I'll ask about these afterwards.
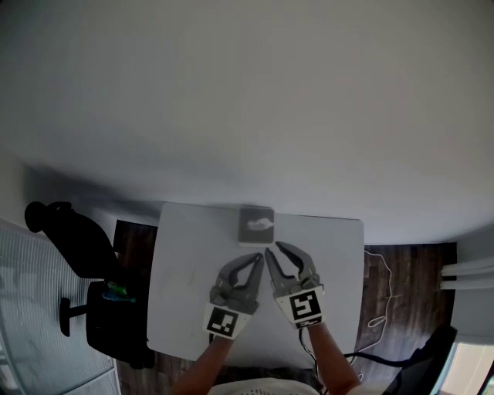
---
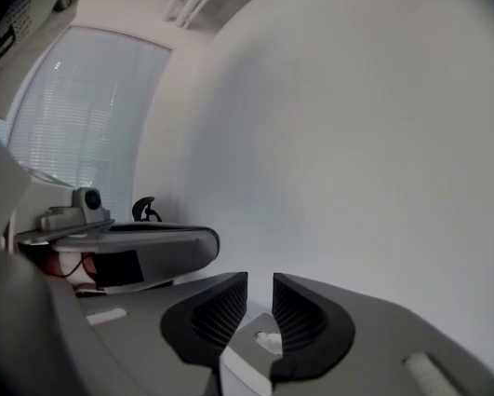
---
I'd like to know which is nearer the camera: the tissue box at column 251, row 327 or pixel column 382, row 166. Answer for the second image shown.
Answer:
Of pixel column 382, row 166 and the tissue box at column 251, row 327, the one nearer the lens is pixel column 382, row 166.
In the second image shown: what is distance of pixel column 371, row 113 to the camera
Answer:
The photo places pixel column 371, row 113 at a depth of 15.8 centimetres.
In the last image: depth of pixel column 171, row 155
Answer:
The distance from the camera to pixel column 171, row 155 comes out to 101.2 centimetres.
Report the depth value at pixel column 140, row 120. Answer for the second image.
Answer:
The z-distance from the camera to pixel column 140, row 120 is 85.1 centimetres.
